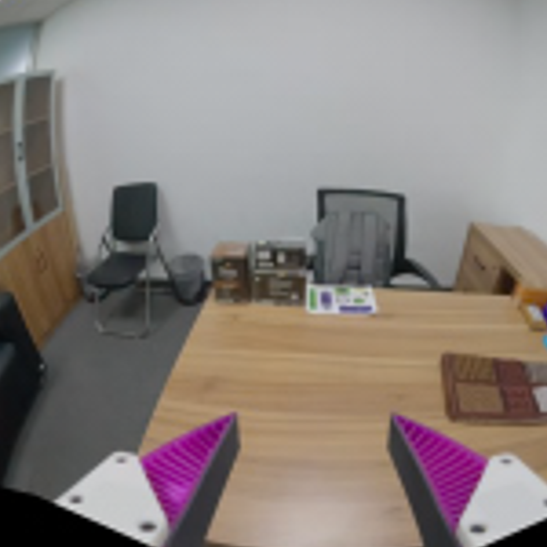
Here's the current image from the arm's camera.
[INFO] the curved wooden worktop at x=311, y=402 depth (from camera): 0.58 metres
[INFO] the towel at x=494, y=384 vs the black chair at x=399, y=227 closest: the towel
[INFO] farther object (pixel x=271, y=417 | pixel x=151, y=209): pixel x=151, y=209
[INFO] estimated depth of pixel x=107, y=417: 1.34 metres
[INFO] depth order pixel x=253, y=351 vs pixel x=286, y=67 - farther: pixel x=286, y=67
